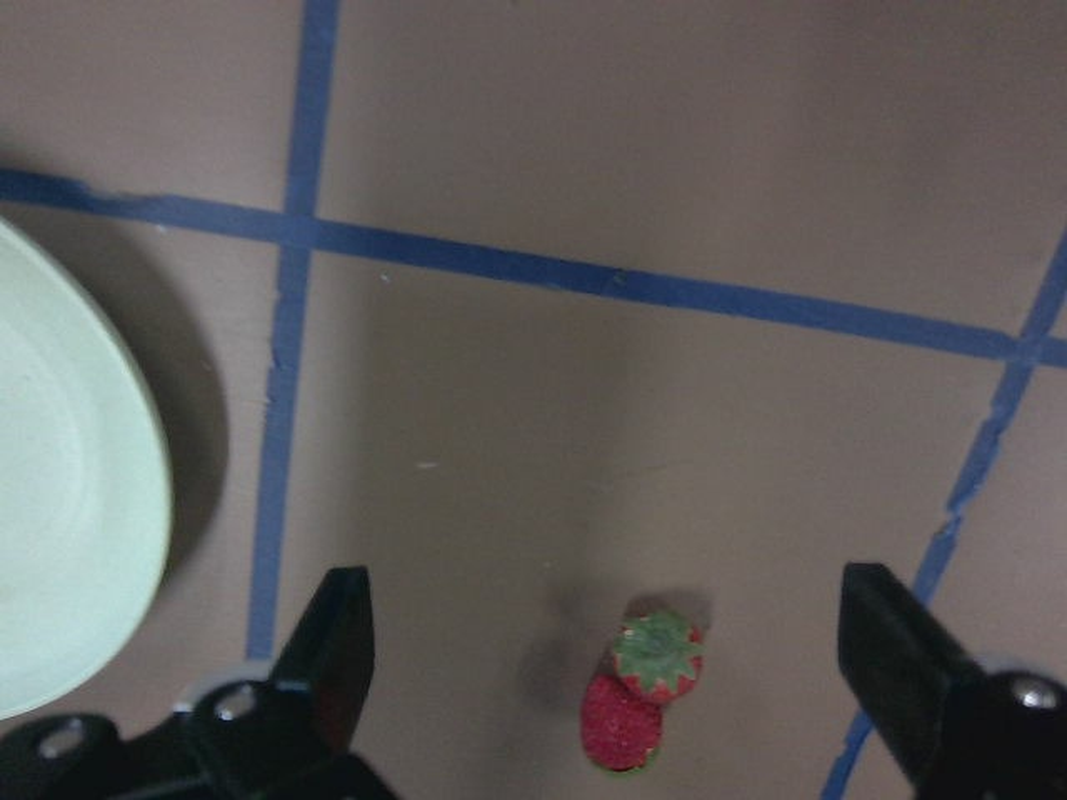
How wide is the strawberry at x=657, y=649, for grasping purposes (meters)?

It's about 0.030 m across.

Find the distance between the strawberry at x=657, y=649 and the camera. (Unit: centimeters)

Somewhere near 26.9 cm.

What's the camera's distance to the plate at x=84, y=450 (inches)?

Somewhere near 9.9 in.

